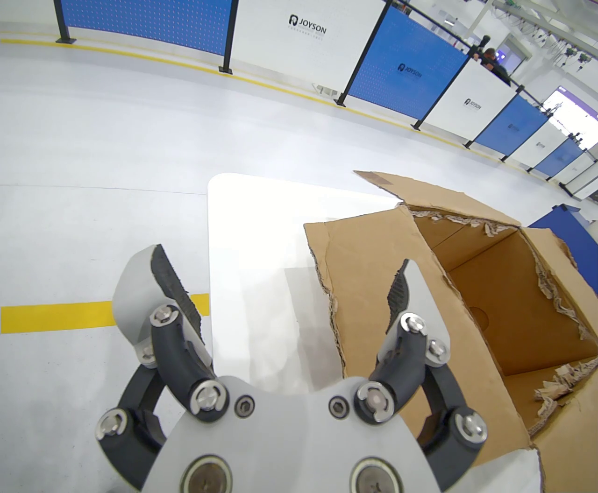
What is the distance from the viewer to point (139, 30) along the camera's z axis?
5.762 ft

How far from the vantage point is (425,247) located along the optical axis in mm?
220

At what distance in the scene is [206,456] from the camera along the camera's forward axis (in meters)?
0.048

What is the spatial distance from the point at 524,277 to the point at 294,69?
112.04 inches

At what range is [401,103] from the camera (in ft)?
9.745

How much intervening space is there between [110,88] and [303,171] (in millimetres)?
1495

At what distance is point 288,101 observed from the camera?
2310mm

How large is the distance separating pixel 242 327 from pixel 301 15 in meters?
2.841

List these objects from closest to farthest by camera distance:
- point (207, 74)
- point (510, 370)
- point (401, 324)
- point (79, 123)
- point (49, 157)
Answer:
point (401, 324) → point (510, 370) → point (49, 157) → point (79, 123) → point (207, 74)

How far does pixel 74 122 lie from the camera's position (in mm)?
1197

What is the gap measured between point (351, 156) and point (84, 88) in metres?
2.107

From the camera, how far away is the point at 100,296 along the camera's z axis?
0.795 meters

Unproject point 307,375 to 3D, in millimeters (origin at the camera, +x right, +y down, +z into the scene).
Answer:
(20, 148, 264)

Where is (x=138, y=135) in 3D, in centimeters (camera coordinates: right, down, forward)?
(-92.0, -70.5, 131.0)

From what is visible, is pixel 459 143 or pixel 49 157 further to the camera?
pixel 459 143

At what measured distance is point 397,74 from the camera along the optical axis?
2.622 m

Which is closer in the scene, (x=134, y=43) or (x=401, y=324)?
(x=401, y=324)

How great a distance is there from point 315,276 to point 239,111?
198.3 centimetres

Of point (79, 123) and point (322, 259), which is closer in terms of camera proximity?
point (322, 259)

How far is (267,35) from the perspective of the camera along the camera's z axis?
79.89 inches

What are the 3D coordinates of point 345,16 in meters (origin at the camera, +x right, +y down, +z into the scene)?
(0.529, -2.278, 2.008)

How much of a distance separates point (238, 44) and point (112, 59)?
43.85 inches

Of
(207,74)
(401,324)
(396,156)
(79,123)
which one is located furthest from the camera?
(396,156)
